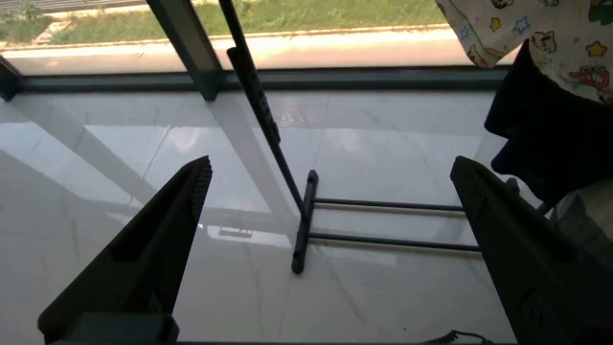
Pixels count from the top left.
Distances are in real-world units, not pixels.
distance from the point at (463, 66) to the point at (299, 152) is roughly 68 cm
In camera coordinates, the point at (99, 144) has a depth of 134 cm.
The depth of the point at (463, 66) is 114 cm.
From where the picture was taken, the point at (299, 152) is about 112 cm away.
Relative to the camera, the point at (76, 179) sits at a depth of 126 cm.
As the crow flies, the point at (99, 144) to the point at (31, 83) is 77 cm.
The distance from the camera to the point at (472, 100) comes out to 109 cm.
